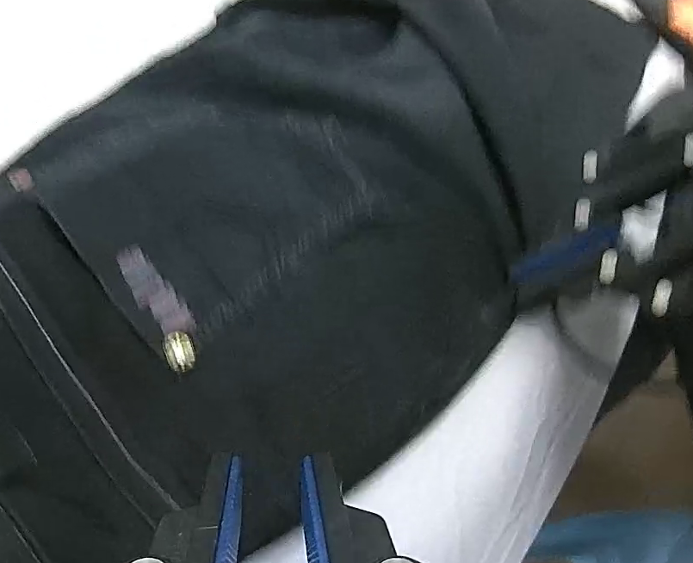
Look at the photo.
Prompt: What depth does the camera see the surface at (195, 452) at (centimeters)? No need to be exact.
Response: around 19 cm

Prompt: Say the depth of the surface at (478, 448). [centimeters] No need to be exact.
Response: around 22 cm

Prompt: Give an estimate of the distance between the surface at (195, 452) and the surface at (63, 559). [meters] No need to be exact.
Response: around 0.07 m

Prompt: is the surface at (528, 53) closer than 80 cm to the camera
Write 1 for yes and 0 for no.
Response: 1

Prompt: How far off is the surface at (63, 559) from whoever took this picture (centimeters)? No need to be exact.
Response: around 15 cm

